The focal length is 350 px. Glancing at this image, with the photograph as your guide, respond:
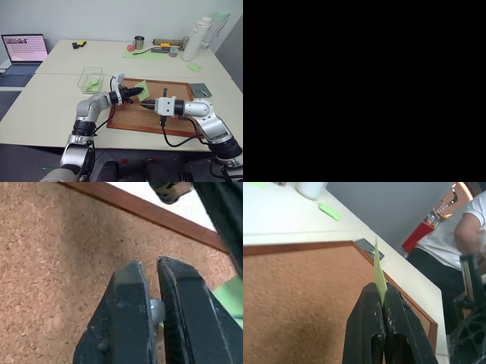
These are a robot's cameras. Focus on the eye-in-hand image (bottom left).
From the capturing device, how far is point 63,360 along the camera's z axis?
0.171 m

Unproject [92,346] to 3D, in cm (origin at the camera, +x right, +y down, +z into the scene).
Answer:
(-0.6, 1.4, 7.0)

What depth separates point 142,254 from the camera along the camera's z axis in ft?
0.771

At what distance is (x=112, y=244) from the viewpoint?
22.3cm

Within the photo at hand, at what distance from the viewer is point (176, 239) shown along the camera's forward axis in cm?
26.6

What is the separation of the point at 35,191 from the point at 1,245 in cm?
4.5

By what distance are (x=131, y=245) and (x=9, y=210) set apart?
0.084 metres

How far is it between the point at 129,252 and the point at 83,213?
0.129ft

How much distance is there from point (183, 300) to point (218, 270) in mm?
214

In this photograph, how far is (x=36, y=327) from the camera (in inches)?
6.68

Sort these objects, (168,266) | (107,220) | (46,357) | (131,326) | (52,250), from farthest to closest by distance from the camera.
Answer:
(107,220)
(52,250)
(46,357)
(168,266)
(131,326)

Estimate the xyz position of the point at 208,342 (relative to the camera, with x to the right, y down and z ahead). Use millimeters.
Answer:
(16, 13, 67)

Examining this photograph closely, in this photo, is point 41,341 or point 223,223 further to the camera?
point 41,341

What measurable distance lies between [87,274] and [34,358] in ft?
0.188

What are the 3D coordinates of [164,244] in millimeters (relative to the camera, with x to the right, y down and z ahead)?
(31, -22, 254)

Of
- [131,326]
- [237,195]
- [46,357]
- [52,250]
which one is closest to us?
[131,326]

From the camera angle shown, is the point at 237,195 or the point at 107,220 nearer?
the point at 237,195

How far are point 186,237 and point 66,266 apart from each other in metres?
0.118

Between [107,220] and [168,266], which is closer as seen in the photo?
[168,266]

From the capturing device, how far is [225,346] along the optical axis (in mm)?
67

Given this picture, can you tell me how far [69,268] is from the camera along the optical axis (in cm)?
19.5

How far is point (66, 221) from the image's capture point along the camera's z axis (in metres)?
0.208

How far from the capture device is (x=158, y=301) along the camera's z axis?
89 mm
